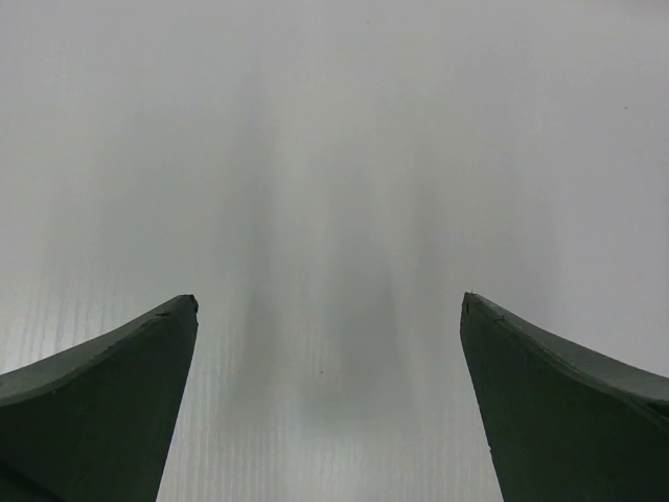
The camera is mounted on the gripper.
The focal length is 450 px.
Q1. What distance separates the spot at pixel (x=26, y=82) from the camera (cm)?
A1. 20.6

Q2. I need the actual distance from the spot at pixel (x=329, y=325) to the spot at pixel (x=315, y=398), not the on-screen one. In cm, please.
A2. 3.4

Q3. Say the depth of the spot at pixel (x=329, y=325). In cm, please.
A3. 21.2

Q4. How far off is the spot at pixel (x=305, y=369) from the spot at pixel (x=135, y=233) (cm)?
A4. 9.9

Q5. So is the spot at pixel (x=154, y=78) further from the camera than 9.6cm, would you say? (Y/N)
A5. Y

